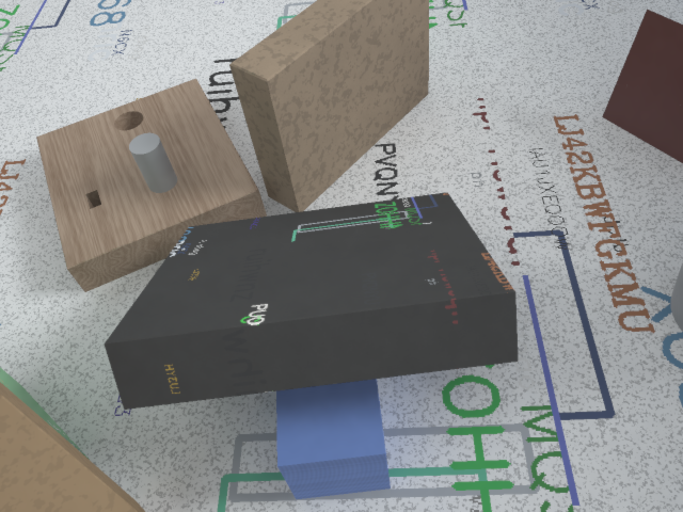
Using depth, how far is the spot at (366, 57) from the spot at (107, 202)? 17 cm.
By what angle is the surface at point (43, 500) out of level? 75 degrees.
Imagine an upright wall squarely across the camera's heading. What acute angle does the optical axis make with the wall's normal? 52 degrees.
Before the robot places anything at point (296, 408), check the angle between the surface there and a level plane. 0 degrees.
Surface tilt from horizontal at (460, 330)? 59 degrees.
